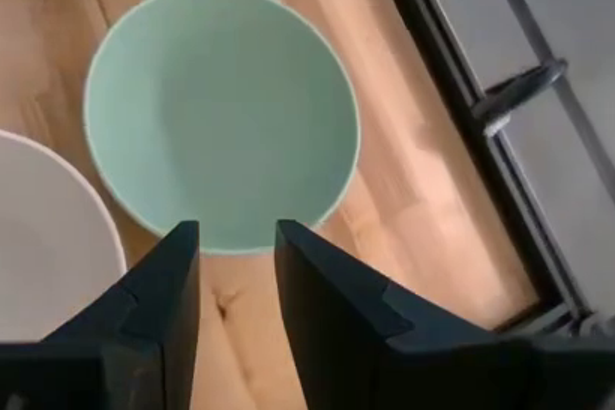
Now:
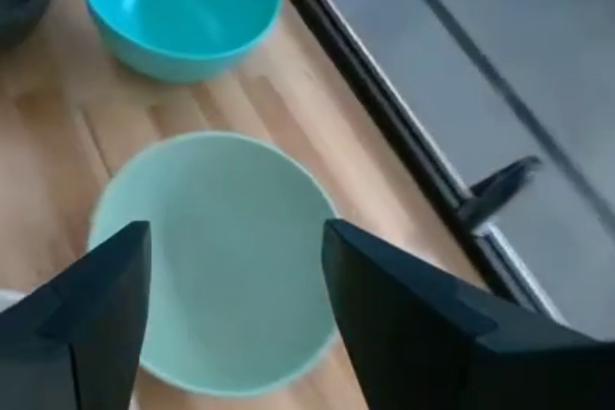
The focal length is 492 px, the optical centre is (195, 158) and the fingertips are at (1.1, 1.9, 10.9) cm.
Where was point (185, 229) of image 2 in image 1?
[185, 89]
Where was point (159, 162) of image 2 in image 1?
[164, 12]
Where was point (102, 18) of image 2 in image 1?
out of view
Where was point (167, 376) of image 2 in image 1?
[149, 224]
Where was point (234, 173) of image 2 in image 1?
[244, 34]
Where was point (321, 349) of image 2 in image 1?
[320, 218]
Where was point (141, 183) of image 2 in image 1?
[142, 34]
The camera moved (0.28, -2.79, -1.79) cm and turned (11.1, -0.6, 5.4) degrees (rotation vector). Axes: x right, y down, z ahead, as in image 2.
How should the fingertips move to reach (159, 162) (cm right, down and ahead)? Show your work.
In image 1: (164, 12)
Lens distortion: small
Corrected for the turn = (164, 12) rotated by (-11.1, 0.6, -5.4) degrees = (162, 114)
Shift in y = 114 − 162 = -48 px
Pixels from centre = 114 − 158 = -44 px
Depth = (focal length × move down − pixels from centre × move ahead) / shift = (492 × (-2.79) − (-44) × (-1.79)) / (-48) = (-1372.68 − 78.76) / (-48) = -1451.44 / (-48) = 30.2 cm
Right of the camera = (x − centre x) × depth / focal length = (159 − 195) × 30.2 / 492 = -2.2 cm
Down from the camera = (y − centre y) × depth / focal length = (162 − 158) × 30.2 / 492 = 0.2 cm
From the fingertips = (right, down, depth) − fingertips = (-2.2, 0.2, 30.2) − (1.1, 1.9, 10.9) = (-3.3, -1.7, 19.3) cm
Between the fingers? no
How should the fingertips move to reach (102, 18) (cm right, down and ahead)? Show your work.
In image 1: out of view, so can't triangulate
Estimated depth ≈ 33.0 cm
Right of the camera = (x − centre x) × depth / focal length = (102 − 195) × 33.0 / 492 = -6.2 cm
Down from the camera = (y − centre y) × depth / focal length = (18 − 158) × 33.0 / 492 = -9.4 cm
From the fingertips = (right, down, depth) − fingertips = (-6.2, -9.4, 33.0) − (1.1, 1.9, 10.9) = (-7.3, -11.3, 22.1) cm
Between the fingers? no
